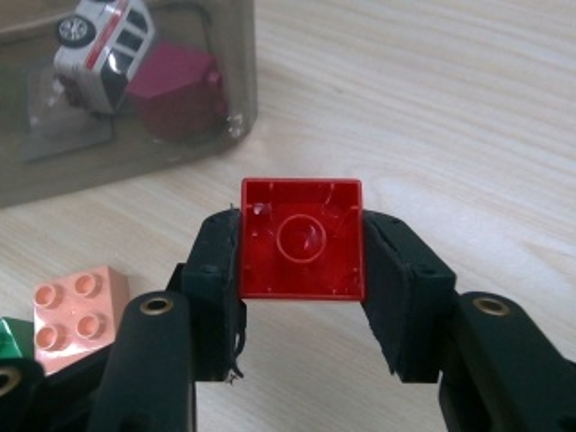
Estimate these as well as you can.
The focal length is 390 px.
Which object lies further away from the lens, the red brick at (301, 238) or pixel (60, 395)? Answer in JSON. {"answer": "red brick at (301, 238)"}
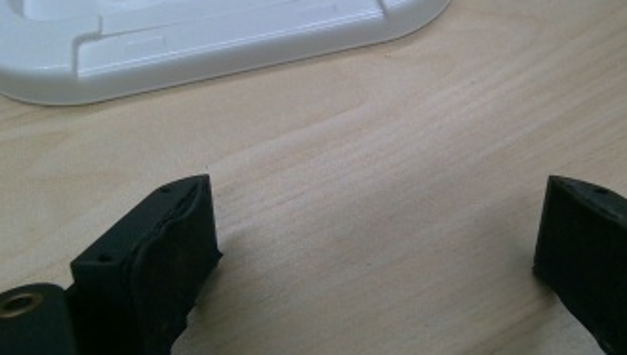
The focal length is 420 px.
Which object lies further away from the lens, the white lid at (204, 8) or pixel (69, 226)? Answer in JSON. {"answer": "white lid at (204, 8)"}
